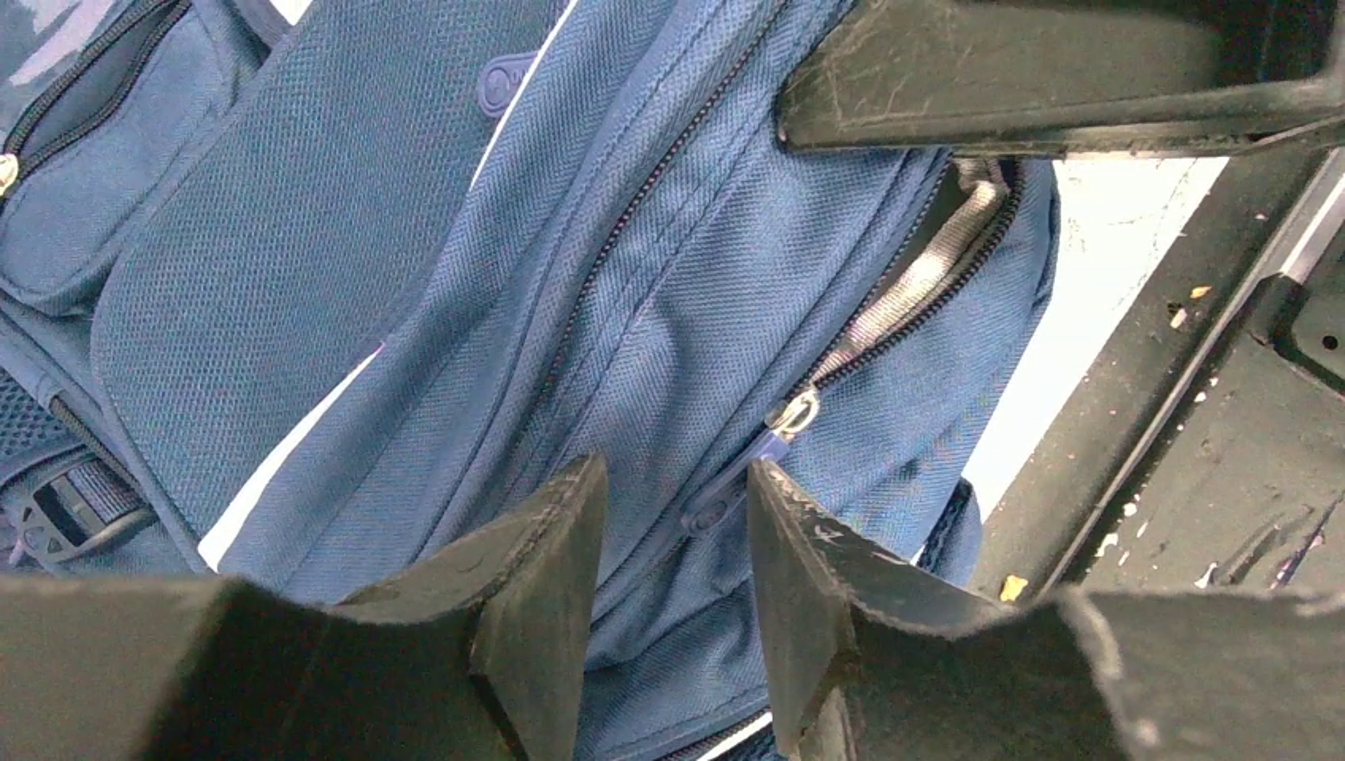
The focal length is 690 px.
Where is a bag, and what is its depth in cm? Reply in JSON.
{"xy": [501, 281], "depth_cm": 15.2}
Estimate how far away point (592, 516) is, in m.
0.135
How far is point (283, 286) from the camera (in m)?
0.201
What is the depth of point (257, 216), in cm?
20.6
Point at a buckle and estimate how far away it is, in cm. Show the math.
Pixel: (76, 506)
Opposite edges: (52, 458), (98, 549)
Span in pixels = √((98 - 52)² + (549 - 458)²) = 102 px
True span ≈ 3.7 cm
Distance from the camera = focal length × true span / span in pixels = 690 × 3.7 / 102 = 25.0 cm
